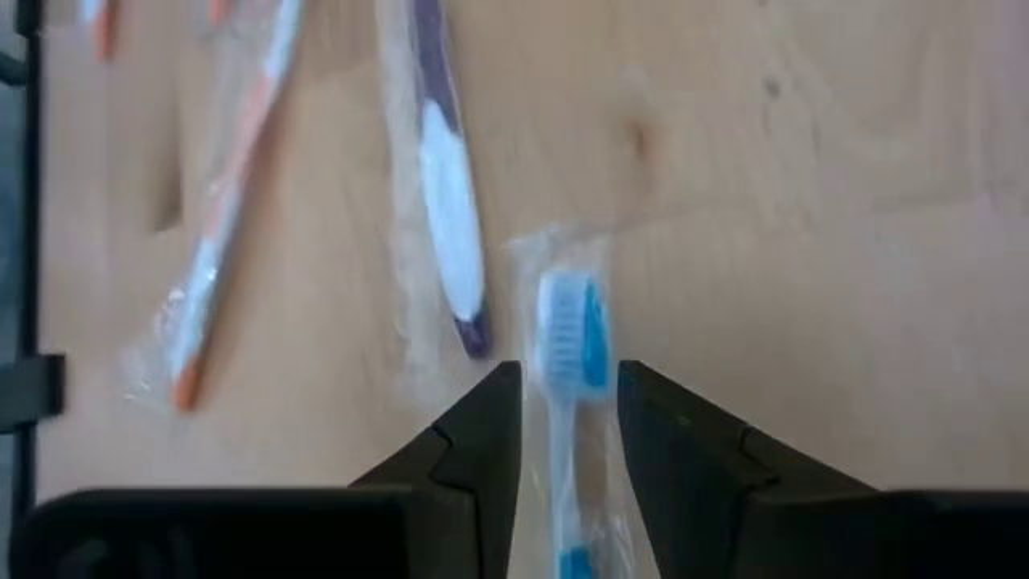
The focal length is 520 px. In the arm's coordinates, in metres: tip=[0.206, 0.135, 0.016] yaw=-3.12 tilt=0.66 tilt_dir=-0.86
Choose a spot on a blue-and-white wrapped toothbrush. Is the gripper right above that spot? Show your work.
Blue-and-white wrapped toothbrush: pixel (566, 348)
Where the gripper would land: (585, 378)
Offset right in the picture ≈ -0.005 m
Offset up in the picture ≈ 0.006 m
Picture right, in the arm's axes = (cos(yaw), sin(yaw)) = (cos(-3.12), sin(-3.12)) = (-1.000, -0.022)
Picture up, in the arm's axes = (-sin(yaw), cos(yaw)) = (0.022, -1.000)
Move = offset right * picture right + offset up * picture up = -0.005 * (-1.000, -0.022) + 0.006 * (0.022, -1.000) = (0.005, -0.006) m
Target = tip + move = (0.206, 0.135) + (0.005, -0.006) = (0.211, 0.129) m
Distance to move = sqrt(0.005^2 + (-0.006)^2) = 0.008 m
Lined up (within 0.02 m)? 0.008 < 0.02, so yes
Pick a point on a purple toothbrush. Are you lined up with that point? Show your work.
Purple toothbrush: pixel (450, 192)
Where the gripper would land: (585, 378)
Offset right in the picture ≈ -0.038 m
Offset up in the picture ≈ 0.050 m
Picture right, in the arm's axes = (cos(yaw), sin(yaw)) = (cos(-3.12), sin(-3.12)) = (-1.000, -0.022)
Picture up, in the arm's axes = (-sin(yaw), cos(yaw)) = (0.022, -1.000)
Move = offset right * picture right + offset up * picture up = -0.038 * (-1.000, -0.022) + 0.050 * (0.022, -1.000) = (0.039, -0.049) m
Target = tip + move = (0.206, 0.135) + (0.039, -0.049) = (0.245, 0.086) m
Distance to move = sqrt(0.039^2 + (-0.049)^2) = 0.063 m
Lined up (within 0.02 m)? 0.063 >= 0.02, so no
